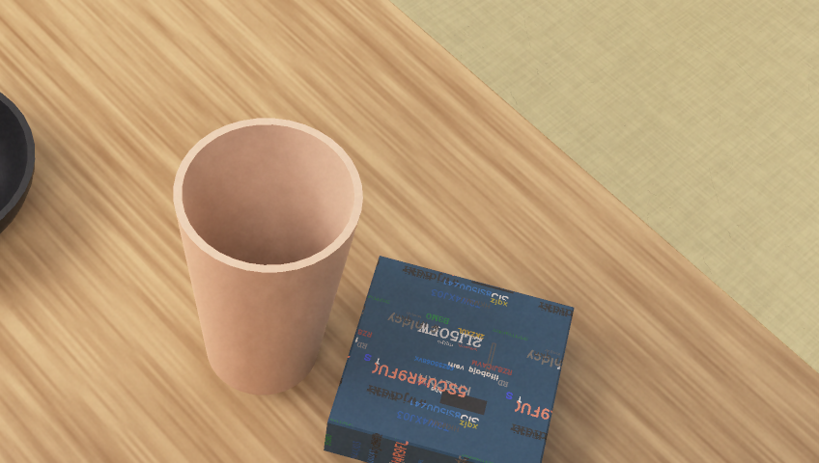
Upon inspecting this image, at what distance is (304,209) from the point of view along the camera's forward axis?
0.547m

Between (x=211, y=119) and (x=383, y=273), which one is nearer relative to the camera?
(x=383, y=273)

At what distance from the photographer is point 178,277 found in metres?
0.604

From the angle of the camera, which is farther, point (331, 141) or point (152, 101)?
point (152, 101)

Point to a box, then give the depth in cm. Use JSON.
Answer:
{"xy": [448, 371], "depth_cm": 56.2}

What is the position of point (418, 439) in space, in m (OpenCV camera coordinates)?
(0.004, 0.080, 0.544)

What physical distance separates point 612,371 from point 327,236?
0.142 meters

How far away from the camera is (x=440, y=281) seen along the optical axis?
585 mm

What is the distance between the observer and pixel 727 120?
1.760 metres

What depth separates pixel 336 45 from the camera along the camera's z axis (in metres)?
0.685

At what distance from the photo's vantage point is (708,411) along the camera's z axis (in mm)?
595

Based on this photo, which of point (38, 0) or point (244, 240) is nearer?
point (244, 240)

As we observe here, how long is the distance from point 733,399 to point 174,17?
31.7 centimetres

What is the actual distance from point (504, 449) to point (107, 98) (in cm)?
25.2

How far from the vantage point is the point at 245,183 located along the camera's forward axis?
539 millimetres

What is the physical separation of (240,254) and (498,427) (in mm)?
124

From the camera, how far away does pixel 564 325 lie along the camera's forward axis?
0.580m

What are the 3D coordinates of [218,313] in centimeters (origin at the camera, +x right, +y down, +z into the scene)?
(-7.0, 3.0, 52.0)
